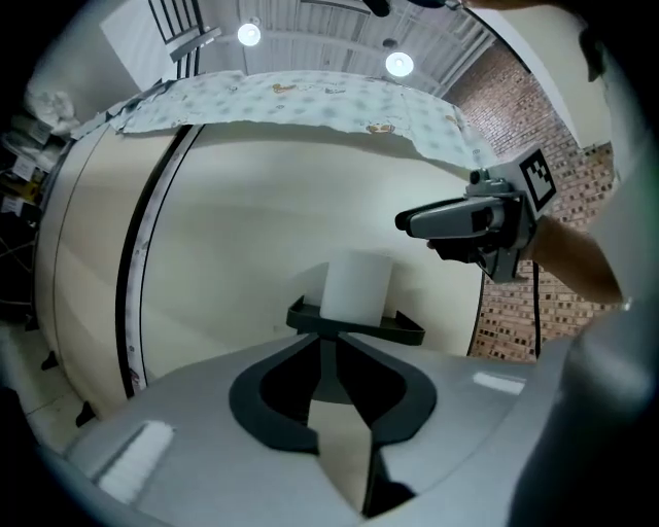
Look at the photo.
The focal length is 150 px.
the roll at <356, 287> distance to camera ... 7.3 in
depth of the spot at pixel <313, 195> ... 11.7 in
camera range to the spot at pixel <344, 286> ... 7.5 in
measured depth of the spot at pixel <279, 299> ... 10.7 in
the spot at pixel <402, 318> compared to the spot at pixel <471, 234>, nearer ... The spot at pixel <471, 234>
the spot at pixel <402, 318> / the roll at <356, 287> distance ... 4.8 in
